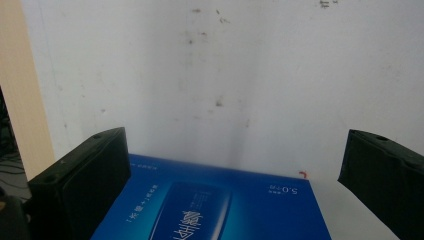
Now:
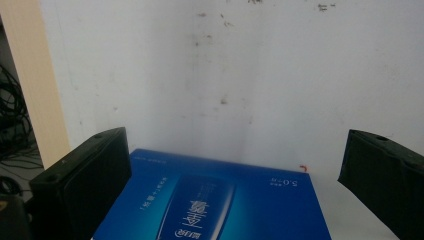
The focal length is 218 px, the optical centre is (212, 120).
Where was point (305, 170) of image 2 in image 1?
[305, 176]
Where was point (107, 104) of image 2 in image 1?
[94, 106]
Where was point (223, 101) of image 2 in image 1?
[218, 103]
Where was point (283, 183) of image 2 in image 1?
[282, 191]
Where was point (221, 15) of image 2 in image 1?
[217, 11]
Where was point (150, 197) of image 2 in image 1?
[138, 207]
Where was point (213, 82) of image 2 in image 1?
[208, 83]
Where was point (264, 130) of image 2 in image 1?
[262, 134]
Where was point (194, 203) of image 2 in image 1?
[186, 214]
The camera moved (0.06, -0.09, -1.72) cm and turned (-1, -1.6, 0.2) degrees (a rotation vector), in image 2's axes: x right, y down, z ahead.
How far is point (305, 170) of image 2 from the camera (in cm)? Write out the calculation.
Same point in image 1: (305, 176)
Lens distortion: small
With the camera's turn undone = (305, 176) rotated by (1, 1.6, -0.2) degrees = (312, 172)
Parallax in x = 312 − 305 = 7 px, too small to triangulate
Depth ≈ 28.5 cm
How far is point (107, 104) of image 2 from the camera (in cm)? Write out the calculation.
Same point in image 1: (94, 106)
Lens distortion: small
With the camera's turn undone = (94, 106) rotated by (1, 1.6, -0.2) degrees = (102, 103)
Parallax in x = 102 − 107 = -5 px, too small to triangulate
Depth ≈ 30.7 cm
